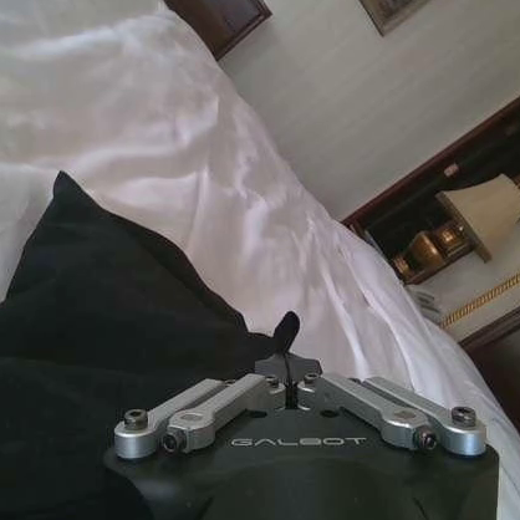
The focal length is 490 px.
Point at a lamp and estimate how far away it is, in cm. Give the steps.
Pixel: (488, 208)
Edge pixels: (463, 227), (517, 187)
Size in the image = √((517 - 463)² + (227 - 187)²) = 67 px
Actual size ≈ 32.2 cm
Depth = focal length × actual size / size in the image = 490 × 32.2 / 67 = 235.5 cm
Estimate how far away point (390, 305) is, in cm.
118.8
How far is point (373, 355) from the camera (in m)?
0.840
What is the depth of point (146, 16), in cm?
93.9
